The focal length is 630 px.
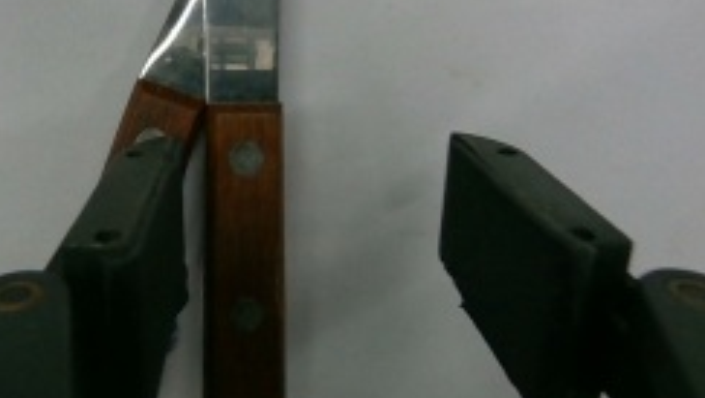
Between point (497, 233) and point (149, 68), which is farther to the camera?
point (149, 68)

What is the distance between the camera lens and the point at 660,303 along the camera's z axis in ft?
0.226

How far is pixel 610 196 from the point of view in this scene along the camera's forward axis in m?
0.135

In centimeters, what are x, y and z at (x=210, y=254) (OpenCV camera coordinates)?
(-2.3, 0.9, 10.1)

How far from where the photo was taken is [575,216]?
0.078 meters

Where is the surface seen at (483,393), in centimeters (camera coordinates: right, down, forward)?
(2.5, 3.9, 13.5)

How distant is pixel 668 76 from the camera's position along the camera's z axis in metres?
0.134

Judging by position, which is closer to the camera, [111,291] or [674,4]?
[111,291]

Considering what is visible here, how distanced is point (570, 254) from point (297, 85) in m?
0.063

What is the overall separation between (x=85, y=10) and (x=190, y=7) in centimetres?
1.9

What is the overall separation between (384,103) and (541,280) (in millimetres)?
55

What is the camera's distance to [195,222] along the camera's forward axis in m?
0.116

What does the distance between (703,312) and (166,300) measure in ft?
0.196

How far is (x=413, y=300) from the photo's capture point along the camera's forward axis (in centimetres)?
12.9

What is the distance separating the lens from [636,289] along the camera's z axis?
7.2cm

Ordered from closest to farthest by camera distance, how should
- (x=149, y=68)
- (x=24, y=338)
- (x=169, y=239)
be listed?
(x=24, y=338) → (x=169, y=239) → (x=149, y=68)

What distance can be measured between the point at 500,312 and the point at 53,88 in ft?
0.278

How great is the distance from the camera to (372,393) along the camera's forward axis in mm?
130

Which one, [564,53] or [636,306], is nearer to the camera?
[636,306]

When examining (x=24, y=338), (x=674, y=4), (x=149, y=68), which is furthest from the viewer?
(x=674, y=4)

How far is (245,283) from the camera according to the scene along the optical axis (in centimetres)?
10.2

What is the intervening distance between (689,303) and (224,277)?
0.206ft

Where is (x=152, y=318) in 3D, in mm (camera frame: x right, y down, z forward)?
(-23, 14, 72)
